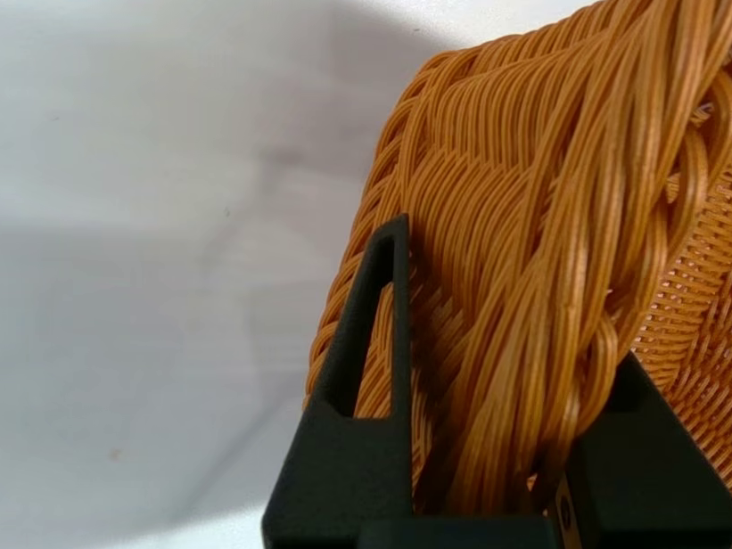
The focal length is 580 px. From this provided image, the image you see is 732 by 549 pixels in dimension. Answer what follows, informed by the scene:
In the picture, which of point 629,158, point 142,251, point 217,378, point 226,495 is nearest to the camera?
point 629,158

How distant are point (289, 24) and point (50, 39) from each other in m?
0.065

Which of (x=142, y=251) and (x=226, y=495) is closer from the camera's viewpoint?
(x=142, y=251)

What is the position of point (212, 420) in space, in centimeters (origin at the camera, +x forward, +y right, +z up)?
(21.9, -5.6, -5.4)

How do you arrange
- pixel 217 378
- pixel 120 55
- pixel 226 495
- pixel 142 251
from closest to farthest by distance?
pixel 120 55 → pixel 142 251 → pixel 217 378 → pixel 226 495

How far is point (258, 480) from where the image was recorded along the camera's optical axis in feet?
0.794

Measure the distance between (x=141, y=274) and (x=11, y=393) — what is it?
0.154ft

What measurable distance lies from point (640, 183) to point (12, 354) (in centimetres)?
16.8

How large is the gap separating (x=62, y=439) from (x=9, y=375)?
2.9 centimetres

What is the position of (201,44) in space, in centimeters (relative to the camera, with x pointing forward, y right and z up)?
(16.4, -4.5, 6.4)

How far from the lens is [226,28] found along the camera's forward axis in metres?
0.166

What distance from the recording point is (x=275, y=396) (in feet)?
0.758

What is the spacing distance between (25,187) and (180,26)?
58mm

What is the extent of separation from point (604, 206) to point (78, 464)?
7.37 inches

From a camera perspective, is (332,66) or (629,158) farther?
(332,66)

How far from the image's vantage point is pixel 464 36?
21.9cm

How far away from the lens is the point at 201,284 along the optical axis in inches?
7.67

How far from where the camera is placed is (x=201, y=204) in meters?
0.183

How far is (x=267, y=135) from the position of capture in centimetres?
18.7

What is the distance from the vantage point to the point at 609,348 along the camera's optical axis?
0.069 metres

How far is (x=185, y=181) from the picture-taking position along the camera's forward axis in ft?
0.582

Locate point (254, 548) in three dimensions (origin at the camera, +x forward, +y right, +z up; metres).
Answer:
(0.256, -0.047, -0.119)

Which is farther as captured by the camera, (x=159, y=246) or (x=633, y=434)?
(x=159, y=246)
